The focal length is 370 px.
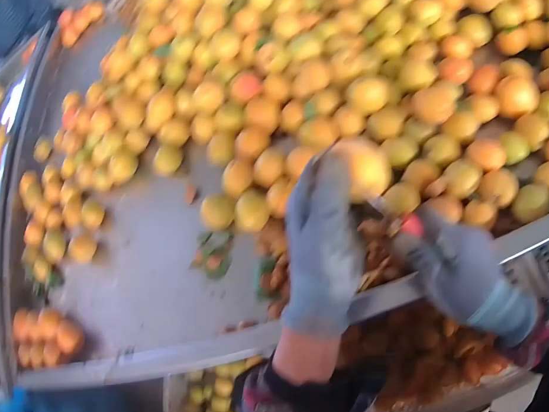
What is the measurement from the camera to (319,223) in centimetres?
25.2

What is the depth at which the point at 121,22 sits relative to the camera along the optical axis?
0.820 metres

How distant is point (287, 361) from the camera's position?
27.4 centimetres

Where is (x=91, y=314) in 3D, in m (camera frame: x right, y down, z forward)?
(-0.316, 0.180, 0.537)

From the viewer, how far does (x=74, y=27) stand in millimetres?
881

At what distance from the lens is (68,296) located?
1.874 feet

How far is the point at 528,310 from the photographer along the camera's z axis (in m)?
0.241

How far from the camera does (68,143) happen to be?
2.086ft

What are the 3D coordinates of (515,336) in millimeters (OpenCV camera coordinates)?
(190, 116, 239)

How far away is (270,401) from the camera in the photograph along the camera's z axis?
271mm

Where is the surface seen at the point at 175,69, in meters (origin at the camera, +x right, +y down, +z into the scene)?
(-0.173, -0.214, 0.554)

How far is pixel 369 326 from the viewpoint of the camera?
23.63 inches
